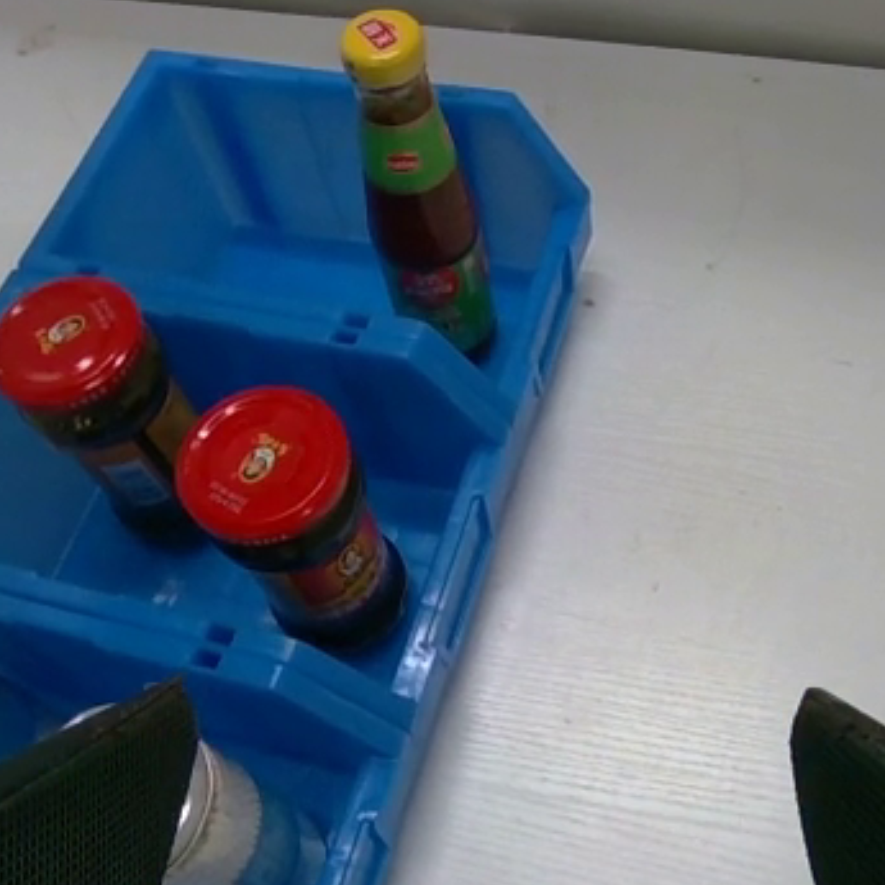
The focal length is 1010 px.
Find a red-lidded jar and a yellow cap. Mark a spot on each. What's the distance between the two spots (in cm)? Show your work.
Red-lidded jar: at (270, 478), depth ≈ 37.0 cm
Yellow cap: at (386, 55), depth ≈ 38.4 cm
Difference across the image ≈ 17.0 cm
Depth difference = 38.4 - 37.0 = 1.4 cm
Distance = √(difference across the image² + depth difference²) = √(17.0² + 1.4²) = 17.1 cm
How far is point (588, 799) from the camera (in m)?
0.449
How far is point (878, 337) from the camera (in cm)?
54.2
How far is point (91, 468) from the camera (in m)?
0.450
